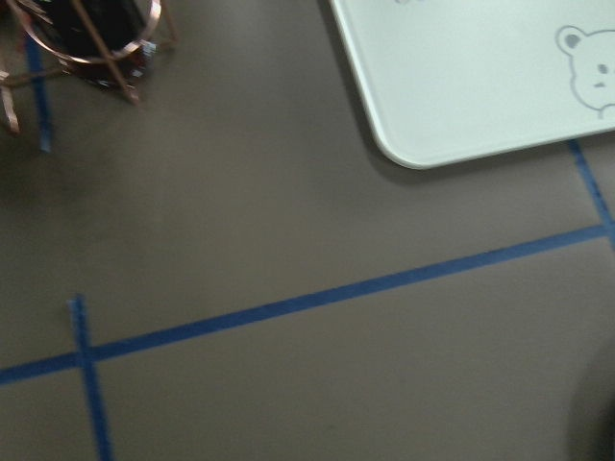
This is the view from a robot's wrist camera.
Query: Depth reading at the surface at (442, 189) in inches?
Result: 13.6 in
Query: Is the surface at (401, 299) more than 20 in from where the picture was taken? (yes/no)
Result: no
Query: Camera distance of the surface at (546, 373) in inches?
Result: 12.6 in
Query: What's the camera's distance to the surface at (406, 254) in inches?
Result: 13.0 in
Query: what is distance of the surface at (237, 416) to the camera
(Unit: inches)
Result: 11.7 in
Query: the depth at the surface at (597, 433) in inches?
Result: 12.3 in
Query: depth of the surface at (5, 339)
(Unit: inches)
Result: 11.6 in
Query: Work out how far the surface at (597, 433) is from the surface at (401, 299). (Unit: inches)
Result: 6.5 in
